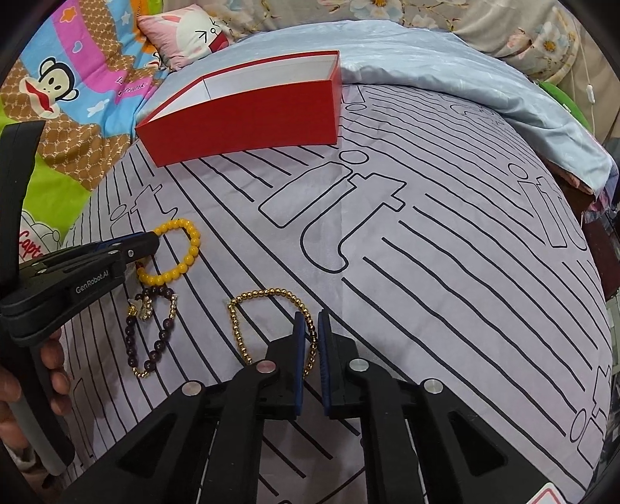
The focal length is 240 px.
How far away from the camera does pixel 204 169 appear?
21.6cm

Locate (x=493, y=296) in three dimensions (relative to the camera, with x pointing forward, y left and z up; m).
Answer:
(0.115, -0.112, -0.022)

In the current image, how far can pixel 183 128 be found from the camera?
0.642 ft

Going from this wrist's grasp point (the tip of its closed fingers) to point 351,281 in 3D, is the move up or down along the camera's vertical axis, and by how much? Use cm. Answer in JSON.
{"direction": "up", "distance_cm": 2.5}

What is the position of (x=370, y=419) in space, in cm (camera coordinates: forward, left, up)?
(5.4, -1.6, -4.4)

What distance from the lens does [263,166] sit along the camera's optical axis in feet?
0.658

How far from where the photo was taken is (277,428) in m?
0.100

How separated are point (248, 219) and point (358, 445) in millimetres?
161

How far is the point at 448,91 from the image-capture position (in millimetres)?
263

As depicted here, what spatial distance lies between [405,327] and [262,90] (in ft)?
0.674

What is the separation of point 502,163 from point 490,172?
1.39 inches

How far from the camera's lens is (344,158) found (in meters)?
0.193

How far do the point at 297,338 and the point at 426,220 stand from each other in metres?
0.117

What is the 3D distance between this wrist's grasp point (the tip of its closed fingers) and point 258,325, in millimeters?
31

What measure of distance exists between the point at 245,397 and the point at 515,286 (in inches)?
6.47

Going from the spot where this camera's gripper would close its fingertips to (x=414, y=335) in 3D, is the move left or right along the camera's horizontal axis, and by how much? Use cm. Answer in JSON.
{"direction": "right", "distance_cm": 5.3}

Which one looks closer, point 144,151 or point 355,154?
point 355,154

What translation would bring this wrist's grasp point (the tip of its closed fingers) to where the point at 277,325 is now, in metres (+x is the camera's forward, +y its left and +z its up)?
(0.001, 0.020, 0.001)

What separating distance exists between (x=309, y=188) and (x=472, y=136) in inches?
8.04

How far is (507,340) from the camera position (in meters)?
0.100

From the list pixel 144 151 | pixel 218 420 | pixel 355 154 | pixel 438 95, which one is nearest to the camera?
pixel 218 420

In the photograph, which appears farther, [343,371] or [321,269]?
[321,269]

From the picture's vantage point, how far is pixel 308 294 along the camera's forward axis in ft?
0.447

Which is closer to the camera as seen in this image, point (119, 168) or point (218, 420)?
point (218, 420)

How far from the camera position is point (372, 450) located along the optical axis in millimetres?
45

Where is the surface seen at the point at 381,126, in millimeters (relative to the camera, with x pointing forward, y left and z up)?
(217, -74, 142)

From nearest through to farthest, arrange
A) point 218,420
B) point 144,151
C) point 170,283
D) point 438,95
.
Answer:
point 218,420
point 170,283
point 438,95
point 144,151
